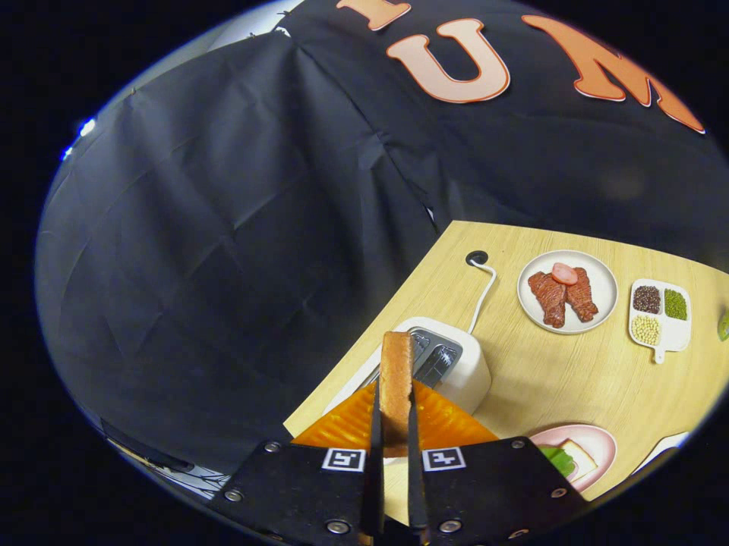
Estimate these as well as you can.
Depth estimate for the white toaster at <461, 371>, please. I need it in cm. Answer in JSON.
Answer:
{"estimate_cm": 22.2}
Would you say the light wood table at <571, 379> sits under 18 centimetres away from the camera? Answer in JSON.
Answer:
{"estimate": false}
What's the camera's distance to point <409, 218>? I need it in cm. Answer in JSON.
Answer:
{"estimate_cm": 96.3}
